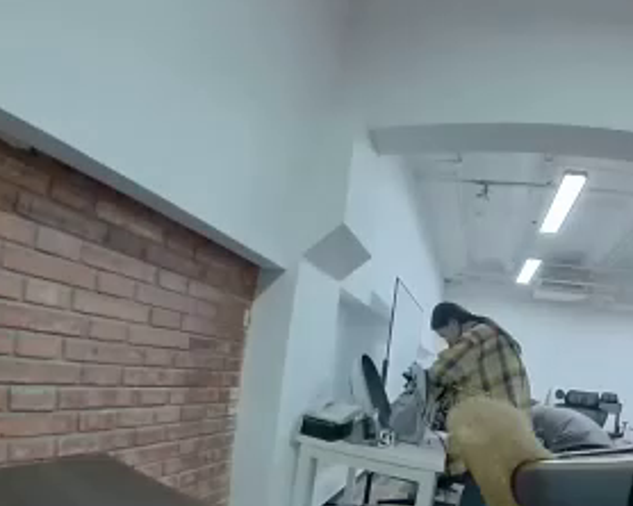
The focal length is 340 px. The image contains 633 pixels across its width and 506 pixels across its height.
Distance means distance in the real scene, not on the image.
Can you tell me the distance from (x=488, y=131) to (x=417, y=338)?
213.0 cm

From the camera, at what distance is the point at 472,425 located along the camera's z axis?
15.7 cm

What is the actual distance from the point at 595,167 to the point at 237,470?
12.159 ft

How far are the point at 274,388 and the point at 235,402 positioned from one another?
0.602 ft

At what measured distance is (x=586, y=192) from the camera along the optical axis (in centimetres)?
298.5

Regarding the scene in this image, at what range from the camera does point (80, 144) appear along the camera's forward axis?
0.65 m

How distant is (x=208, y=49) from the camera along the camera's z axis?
975 mm

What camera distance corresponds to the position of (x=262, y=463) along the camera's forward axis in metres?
1.15

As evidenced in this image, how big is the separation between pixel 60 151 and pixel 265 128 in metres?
0.72

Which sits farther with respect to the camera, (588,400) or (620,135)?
(588,400)

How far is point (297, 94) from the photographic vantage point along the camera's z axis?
1.44m

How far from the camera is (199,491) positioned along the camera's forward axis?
1.02 metres

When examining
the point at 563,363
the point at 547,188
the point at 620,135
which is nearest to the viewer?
the point at 620,135

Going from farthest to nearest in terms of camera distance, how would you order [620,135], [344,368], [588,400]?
[588,400], [344,368], [620,135]

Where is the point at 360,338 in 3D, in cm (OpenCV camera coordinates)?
(30.3, 58.1, 228.4)

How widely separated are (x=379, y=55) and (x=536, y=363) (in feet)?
14.56

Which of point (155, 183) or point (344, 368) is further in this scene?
point (344, 368)

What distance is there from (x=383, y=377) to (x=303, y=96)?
65.14 inches

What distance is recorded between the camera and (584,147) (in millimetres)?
1277

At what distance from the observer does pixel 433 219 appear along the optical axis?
14.047ft

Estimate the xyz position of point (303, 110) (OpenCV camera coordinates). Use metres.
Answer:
(-0.060, -0.619, 1.502)

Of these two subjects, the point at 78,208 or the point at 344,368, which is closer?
the point at 78,208

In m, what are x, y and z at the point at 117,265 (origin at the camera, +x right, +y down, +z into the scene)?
(-0.528, 0.015, 0.869)
